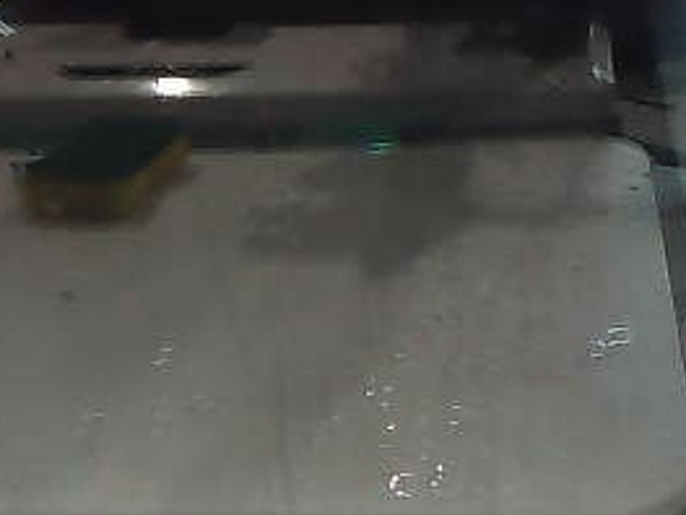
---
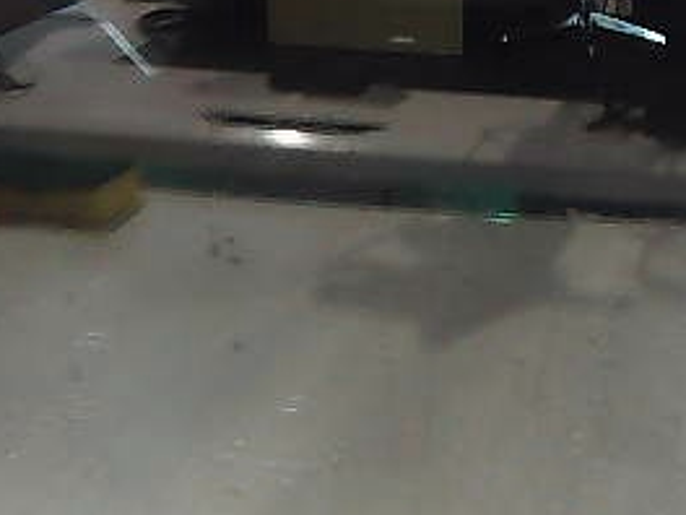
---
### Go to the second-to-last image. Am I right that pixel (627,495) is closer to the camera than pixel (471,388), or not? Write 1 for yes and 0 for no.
1

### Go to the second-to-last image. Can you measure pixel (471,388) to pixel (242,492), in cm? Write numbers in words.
Twelve centimetres.

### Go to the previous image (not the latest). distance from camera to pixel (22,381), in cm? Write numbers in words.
Fifty-eight centimetres.

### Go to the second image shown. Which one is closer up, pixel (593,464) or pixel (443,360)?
Pixel (593,464).

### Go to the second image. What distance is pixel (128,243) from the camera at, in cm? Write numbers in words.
Eighty-one centimetres.

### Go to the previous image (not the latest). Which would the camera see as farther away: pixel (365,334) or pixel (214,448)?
Pixel (365,334).

